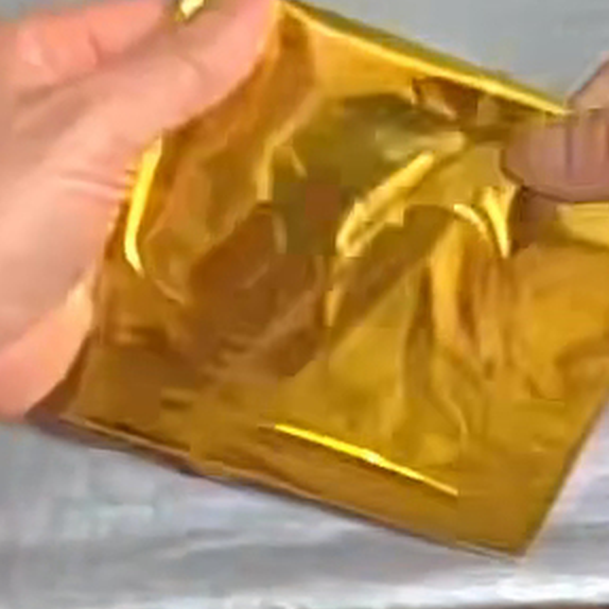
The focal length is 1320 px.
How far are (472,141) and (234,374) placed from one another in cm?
8.7

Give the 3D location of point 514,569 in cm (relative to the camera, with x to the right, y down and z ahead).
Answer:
(6.1, 7.7, 38.4)

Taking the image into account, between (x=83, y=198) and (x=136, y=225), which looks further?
(x=136, y=225)

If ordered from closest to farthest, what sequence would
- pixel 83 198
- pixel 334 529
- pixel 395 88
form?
1. pixel 83 198
2. pixel 395 88
3. pixel 334 529

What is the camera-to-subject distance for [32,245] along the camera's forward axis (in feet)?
0.98

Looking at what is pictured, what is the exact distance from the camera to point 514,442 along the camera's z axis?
1.179ft

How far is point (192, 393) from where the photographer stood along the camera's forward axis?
0.35m

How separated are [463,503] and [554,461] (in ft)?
0.09

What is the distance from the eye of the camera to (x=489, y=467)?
1.186 feet

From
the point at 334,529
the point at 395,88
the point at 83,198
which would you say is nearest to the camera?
the point at 83,198

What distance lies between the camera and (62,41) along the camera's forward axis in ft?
1.08

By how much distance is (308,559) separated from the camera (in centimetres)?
38.2

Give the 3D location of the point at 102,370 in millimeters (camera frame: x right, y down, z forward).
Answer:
(-54, 18, 351)

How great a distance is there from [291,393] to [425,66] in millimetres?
92

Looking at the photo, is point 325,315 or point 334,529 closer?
point 325,315

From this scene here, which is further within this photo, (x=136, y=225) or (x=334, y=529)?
(x=334, y=529)

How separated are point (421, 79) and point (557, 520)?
0.14 m

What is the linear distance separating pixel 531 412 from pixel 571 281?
0.04 m

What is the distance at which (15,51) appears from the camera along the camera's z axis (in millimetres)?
323

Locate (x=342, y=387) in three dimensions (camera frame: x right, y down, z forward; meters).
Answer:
(0.010, 0.022, 0.356)

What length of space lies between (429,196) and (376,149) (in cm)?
1.8

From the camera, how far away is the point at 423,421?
358 mm

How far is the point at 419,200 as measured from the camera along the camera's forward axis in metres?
0.34
